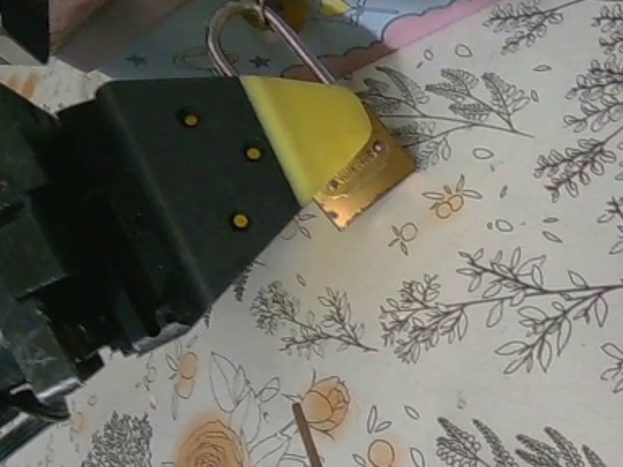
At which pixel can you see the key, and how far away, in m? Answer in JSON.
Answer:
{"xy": [313, 461], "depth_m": 0.184}

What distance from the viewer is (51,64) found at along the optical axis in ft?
1.483

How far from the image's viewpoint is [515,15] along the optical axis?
18.5cm

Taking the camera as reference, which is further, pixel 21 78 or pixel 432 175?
pixel 21 78

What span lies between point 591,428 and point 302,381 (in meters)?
0.091

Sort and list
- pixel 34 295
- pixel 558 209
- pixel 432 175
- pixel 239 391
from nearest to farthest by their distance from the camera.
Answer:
pixel 34 295 → pixel 558 209 → pixel 432 175 → pixel 239 391

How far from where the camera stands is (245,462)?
0.204 meters

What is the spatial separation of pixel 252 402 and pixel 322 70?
4.32 inches

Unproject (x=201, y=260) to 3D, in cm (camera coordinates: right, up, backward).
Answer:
(-2.6, -0.7, -15.3)

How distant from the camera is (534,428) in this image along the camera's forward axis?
14.2 cm

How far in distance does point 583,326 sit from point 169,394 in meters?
0.160

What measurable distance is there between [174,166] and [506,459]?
0.106 metres

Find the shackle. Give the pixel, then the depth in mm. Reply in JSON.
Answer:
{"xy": [253, 29], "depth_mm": 195}

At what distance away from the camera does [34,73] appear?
1.538 ft

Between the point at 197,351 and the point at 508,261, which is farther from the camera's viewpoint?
the point at 197,351

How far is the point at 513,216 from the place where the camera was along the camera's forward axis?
0.164 metres

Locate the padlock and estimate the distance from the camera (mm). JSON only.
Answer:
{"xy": [362, 175], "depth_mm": 186}

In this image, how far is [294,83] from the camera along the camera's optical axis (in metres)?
0.167

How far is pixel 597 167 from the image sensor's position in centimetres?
15.3

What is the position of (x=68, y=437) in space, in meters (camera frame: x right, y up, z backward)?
(-0.111, -0.093, -0.286)
